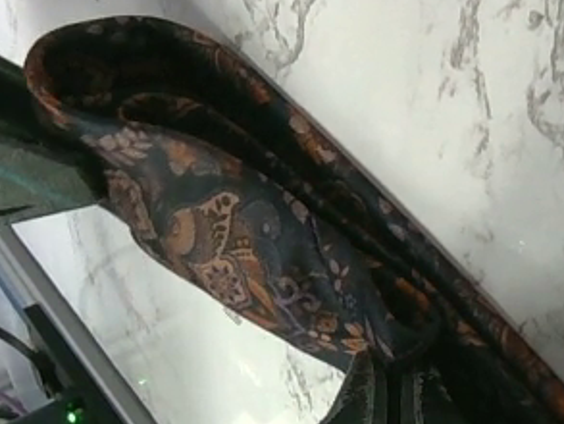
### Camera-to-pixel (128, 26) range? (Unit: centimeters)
17.9

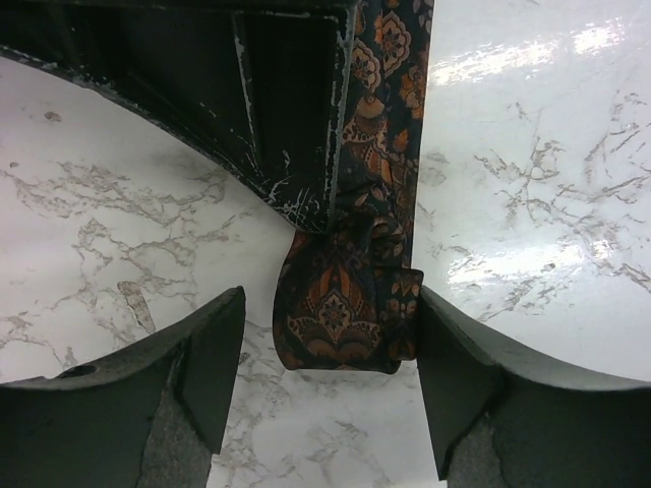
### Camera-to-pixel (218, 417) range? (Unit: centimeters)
11.5

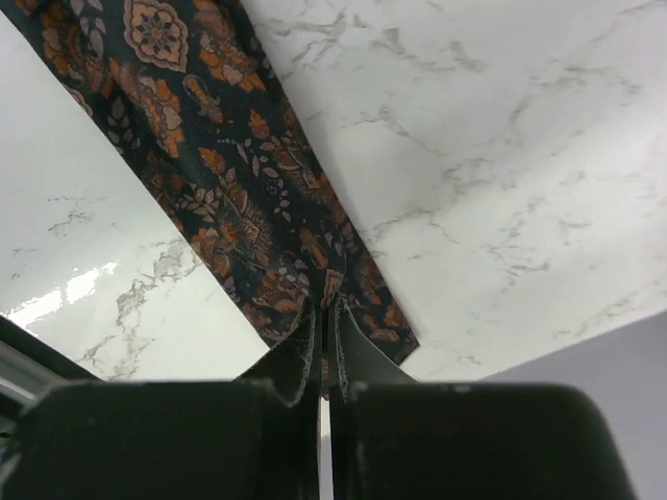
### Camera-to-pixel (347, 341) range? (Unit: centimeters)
9.9

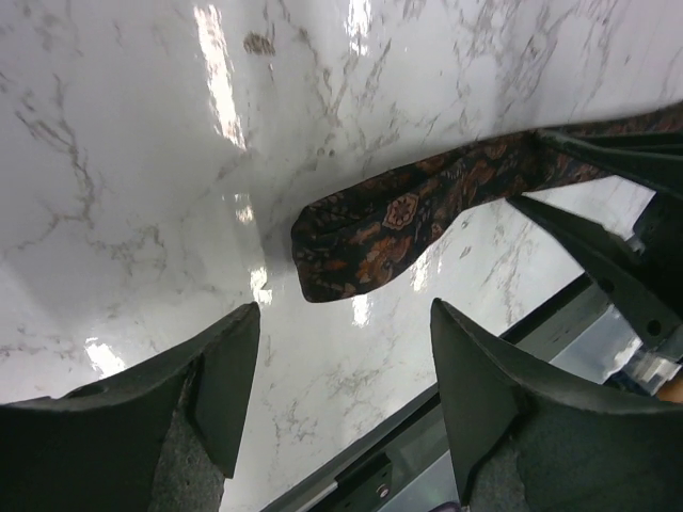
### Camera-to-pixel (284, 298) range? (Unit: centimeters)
19.0

